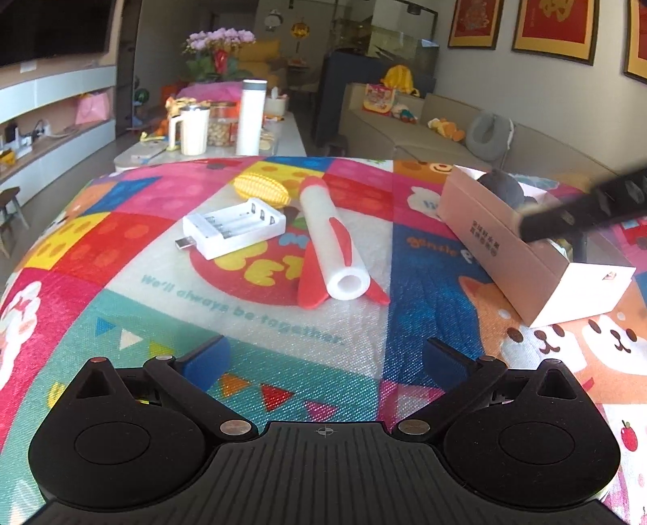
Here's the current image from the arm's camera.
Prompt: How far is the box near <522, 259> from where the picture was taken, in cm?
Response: 21.6 cm

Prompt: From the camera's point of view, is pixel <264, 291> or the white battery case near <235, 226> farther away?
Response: The white battery case near <235, 226>

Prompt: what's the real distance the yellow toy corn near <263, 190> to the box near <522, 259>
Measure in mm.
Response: 241 mm

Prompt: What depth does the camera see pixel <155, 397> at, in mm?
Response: 80 mm

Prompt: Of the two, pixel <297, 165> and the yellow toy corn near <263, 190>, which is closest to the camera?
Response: The yellow toy corn near <263, 190>

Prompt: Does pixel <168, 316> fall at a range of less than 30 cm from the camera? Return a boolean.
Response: True

